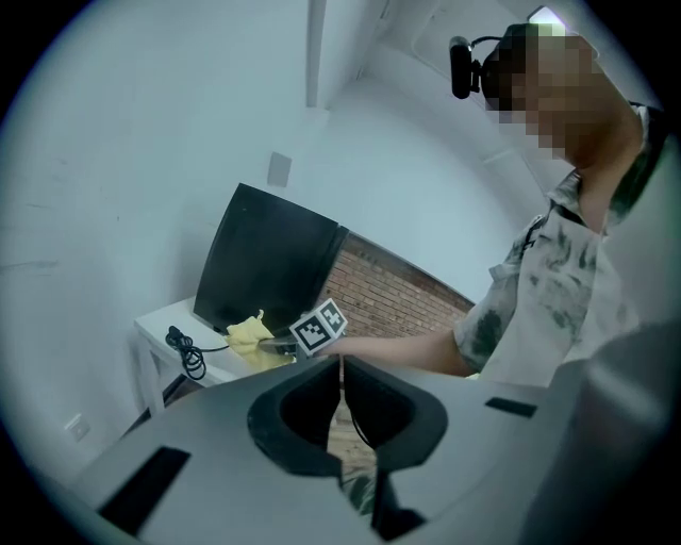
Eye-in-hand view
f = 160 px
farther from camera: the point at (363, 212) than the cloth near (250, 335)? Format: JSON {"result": true}
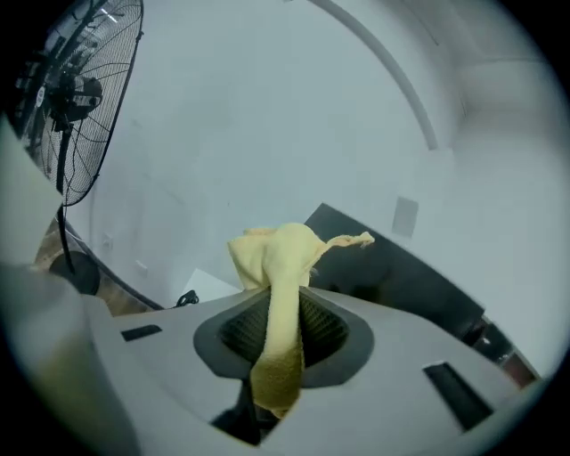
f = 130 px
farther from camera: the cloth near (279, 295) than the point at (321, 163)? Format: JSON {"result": false}
